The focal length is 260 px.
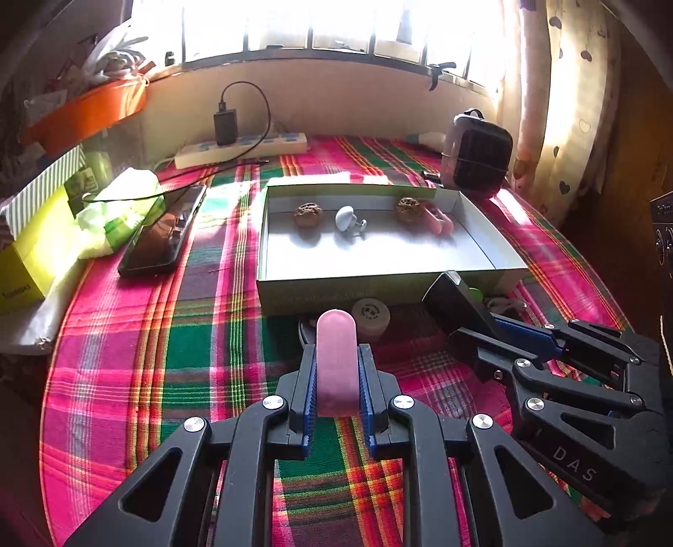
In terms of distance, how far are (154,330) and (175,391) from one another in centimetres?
5.8

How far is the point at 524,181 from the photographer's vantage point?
441 mm

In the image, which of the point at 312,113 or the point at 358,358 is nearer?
the point at 358,358

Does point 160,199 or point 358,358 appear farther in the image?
point 160,199

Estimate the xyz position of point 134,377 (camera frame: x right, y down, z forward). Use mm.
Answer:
(-146, 66, 137)

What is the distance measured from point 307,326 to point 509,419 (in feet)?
0.524

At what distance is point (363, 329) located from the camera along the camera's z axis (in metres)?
0.166

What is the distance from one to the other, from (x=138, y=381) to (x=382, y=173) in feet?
1.350

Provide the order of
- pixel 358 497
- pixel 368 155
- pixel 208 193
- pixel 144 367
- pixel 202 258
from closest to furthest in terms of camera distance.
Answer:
pixel 358 497
pixel 144 367
pixel 202 258
pixel 208 193
pixel 368 155

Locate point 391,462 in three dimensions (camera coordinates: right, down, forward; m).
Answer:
(0.032, 0.102, 0.122)

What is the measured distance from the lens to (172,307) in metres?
0.183

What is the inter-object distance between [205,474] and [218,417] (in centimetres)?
9.1

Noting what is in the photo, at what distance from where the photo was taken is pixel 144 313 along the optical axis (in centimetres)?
17.5

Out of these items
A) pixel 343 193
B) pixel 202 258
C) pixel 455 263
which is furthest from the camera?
pixel 343 193

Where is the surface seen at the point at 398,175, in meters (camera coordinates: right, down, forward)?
(0.101, -0.180, 0.387)

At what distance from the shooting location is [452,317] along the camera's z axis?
0.136m

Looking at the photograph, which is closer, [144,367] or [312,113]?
[144,367]

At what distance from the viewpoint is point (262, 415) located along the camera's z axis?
71 millimetres

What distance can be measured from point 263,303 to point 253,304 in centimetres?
2.4

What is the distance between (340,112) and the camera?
499 mm

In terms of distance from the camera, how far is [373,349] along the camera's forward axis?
0.176 m

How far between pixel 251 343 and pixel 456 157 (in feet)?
1.198

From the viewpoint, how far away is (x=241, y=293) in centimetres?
19.9
